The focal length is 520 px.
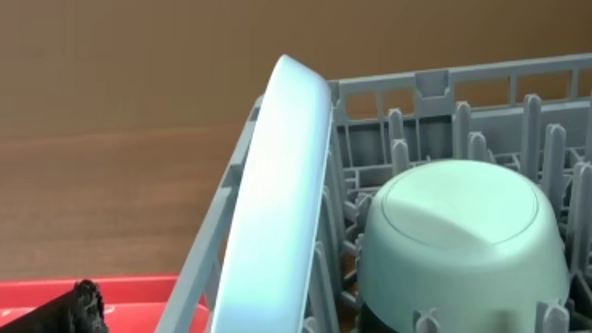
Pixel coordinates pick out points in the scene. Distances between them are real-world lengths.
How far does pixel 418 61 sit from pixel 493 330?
39.9 cm

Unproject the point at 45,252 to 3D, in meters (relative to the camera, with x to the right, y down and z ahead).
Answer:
(-0.217, 0.074, 0.484)

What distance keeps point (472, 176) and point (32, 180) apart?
515mm

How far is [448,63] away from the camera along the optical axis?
58.2 centimetres

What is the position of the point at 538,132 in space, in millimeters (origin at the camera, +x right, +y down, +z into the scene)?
(193, -27, 396)

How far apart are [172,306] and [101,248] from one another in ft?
0.850

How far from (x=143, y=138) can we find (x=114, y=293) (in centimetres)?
30.7

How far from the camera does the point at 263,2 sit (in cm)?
58.1

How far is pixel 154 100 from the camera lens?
66.6 cm

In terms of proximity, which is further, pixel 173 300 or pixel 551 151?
pixel 551 151

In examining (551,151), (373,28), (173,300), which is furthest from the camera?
(373,28)

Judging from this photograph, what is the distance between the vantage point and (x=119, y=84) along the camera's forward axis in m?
0.663

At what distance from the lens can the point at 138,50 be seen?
2.084ft

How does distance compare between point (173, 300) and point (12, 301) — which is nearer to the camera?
point (173, 300)

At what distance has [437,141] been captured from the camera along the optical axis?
44.8cm

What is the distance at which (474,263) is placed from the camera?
0.782 ft

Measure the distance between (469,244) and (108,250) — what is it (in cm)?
33.1

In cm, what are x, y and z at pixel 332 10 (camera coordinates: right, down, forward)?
(4.1, -17.6, 57.2)

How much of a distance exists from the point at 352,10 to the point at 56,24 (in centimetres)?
35.4

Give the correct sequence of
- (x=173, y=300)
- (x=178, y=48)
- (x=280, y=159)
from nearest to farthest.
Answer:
(x=280, y=159)
(x=173, y=300)
(x=178, y=48)

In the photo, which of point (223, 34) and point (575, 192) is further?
point (223, 34)

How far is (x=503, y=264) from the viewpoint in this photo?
0.777 ft

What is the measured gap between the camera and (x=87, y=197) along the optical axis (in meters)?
0.560
